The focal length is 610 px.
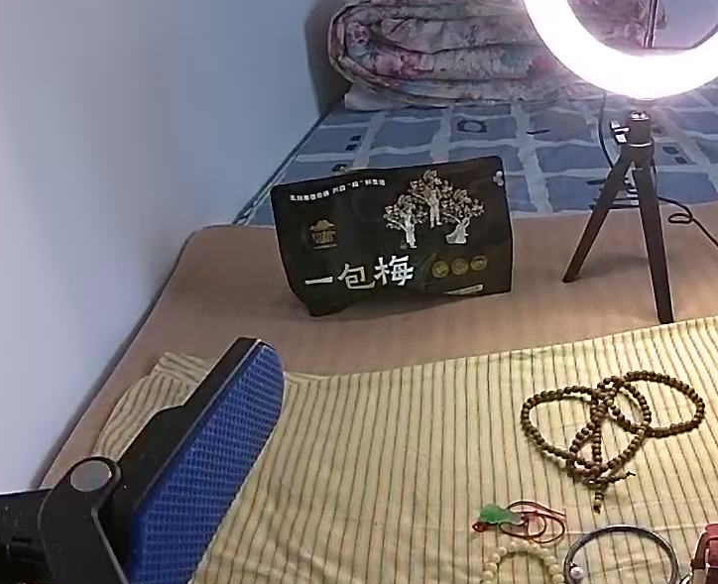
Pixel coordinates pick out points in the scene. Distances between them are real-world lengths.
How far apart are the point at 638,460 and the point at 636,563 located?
0.092 meters

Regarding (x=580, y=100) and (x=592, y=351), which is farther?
(x=580, y=100)

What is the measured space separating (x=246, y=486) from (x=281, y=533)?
2.20 inches

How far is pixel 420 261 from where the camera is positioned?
0.608 m

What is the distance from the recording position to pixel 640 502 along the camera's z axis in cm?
37.5

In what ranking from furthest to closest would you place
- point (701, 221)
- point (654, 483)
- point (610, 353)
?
point (701, 221), point (610, 353), point (654, 483)

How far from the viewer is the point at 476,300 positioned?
0.628 m

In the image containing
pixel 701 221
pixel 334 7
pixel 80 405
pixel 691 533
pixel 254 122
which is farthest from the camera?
pixel 334 7

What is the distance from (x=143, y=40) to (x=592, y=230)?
1.833 feet

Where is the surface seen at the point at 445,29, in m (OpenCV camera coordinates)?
(0.171, -0.557, 1.211)

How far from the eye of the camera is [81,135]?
0.565 metres

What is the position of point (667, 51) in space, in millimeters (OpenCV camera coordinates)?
(264, -208, 452)

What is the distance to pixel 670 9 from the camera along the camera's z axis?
1.483 meters

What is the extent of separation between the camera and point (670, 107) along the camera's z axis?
1138 mm

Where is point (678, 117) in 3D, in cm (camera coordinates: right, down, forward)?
(64.0, -34.6, 107.6)

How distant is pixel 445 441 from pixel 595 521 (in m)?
0.134

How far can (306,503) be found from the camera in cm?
43.6

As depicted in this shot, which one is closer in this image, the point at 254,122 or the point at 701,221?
the point at 701,221

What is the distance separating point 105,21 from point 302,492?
49.7 centimetres

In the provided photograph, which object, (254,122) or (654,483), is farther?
(254,122)

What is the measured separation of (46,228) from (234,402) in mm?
505

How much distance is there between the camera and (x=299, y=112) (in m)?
1.238

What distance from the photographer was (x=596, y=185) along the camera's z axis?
85.4 centimetres
